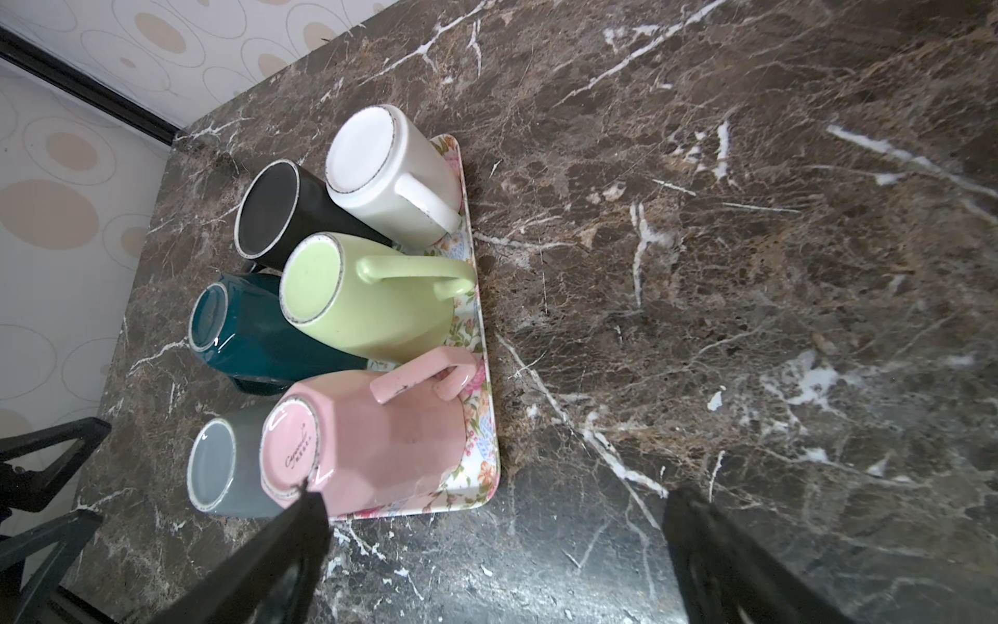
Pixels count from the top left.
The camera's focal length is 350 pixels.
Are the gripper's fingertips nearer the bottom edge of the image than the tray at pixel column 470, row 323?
yes
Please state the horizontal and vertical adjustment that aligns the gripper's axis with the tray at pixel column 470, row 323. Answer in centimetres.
2.3 to the left, then 4.8 down
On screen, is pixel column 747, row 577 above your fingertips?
no
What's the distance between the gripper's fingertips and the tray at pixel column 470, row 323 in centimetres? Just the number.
19.3
